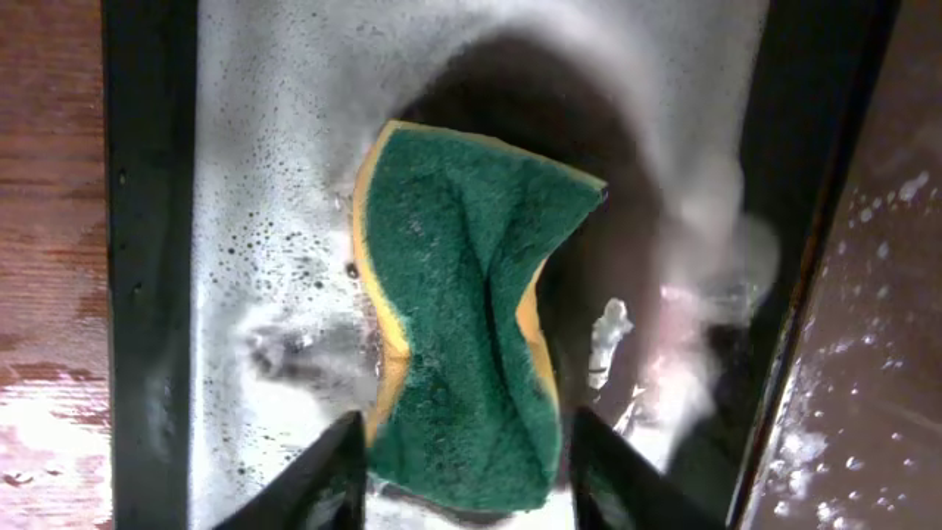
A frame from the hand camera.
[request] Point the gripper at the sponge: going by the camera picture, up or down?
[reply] up
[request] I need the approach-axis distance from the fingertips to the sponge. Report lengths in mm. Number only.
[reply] 39
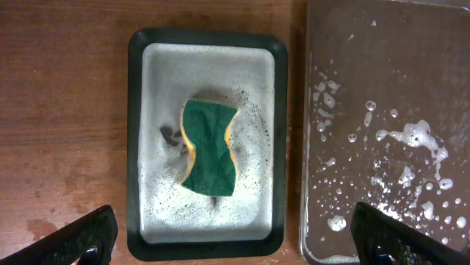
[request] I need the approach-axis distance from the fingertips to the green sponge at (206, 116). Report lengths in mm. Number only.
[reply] 195
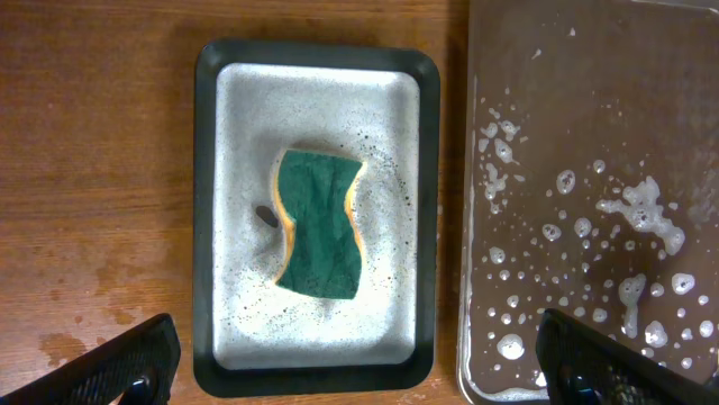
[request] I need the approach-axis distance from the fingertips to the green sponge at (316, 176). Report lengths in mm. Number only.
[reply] 195
